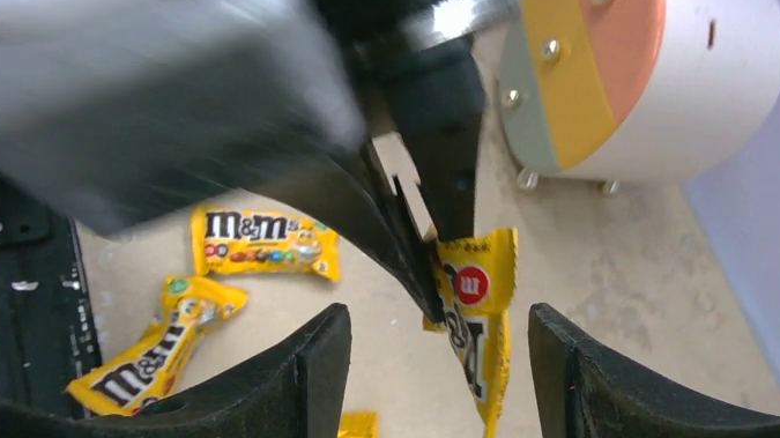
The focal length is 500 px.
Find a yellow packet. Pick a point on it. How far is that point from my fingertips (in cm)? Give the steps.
Where the fingertips would meet: pixel (439, 312), depth ≈ 15.0 cm
Yellow packet: pixel (243, 240), depth ≈ 43.3 cm
Ahead = object depth − fingertip depth = 43.3 − 15.0 = 28.3 cm
Right of the fingertips ≈ -17.3 cm
Down from the fingertips ≈ -3.3 cm
Distance = √(ahead² + right² + down²) = √(28.3² + (-17.3)² + (-3.3)²) = 33.3 cm
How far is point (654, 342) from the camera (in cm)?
58.8
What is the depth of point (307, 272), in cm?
44.5
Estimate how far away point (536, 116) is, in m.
0.53
